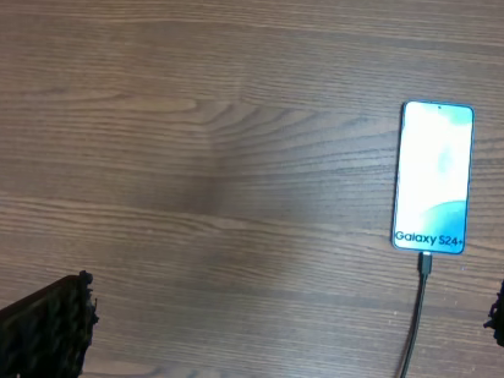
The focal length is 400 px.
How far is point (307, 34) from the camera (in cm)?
43.9
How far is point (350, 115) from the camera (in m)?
0.432
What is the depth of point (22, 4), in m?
0.446
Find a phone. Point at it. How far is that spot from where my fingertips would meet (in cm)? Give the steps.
Where the fingertips would meet: pixel (278, 299), depth ≈ 9.5 cm
Phone: pixel (437, 122), depth ≈ 42.1 cm
Forward = object depth - fingertip depth = 42.1 - 9.5 = 32.6 cm
Right of the fingertips ≈ 16.5 cm
Down from the fingertips ≈ -7.2 cm
Distance = sqrt(forward^2 + right^2 + down^2) = sqrt(32.6^2 + 16.5^2 + (-7.2)^2) = 37.2 cm
